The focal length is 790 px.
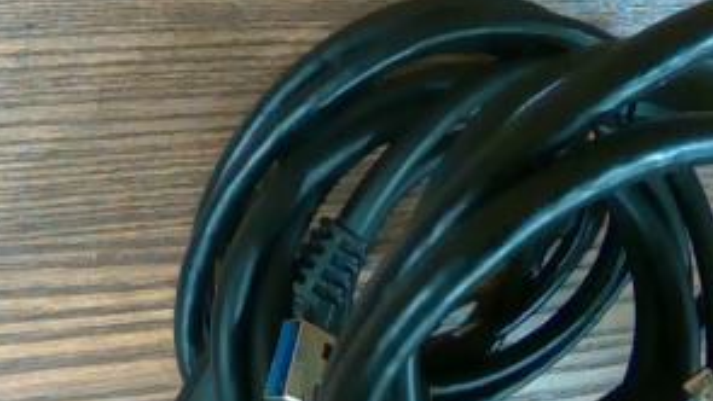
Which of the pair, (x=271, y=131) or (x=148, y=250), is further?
(x=148, y=250)

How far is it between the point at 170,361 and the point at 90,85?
0.062 meters

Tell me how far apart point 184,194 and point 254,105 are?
0.022 metres

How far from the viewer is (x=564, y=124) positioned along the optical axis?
8.8 centimetres

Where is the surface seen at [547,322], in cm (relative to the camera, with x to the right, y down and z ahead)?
(4.1, 2.6, 17.1)

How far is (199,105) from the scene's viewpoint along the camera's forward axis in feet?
0.482

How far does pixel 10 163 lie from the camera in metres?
0.141

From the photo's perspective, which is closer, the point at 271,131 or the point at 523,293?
the point at 271,131

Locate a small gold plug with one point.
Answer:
(694, 394)

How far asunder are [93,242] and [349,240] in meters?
0.055

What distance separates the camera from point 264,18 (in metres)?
0.144

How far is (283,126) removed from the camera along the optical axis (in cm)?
13.3

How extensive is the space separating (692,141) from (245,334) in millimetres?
73

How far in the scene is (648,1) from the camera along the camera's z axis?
0.167 m

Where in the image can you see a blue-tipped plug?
(308, 358)

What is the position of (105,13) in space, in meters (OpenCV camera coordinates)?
(-0.044, -0.033, 0.135)

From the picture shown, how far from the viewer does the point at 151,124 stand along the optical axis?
0.146m

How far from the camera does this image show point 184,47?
14.2 centimetres
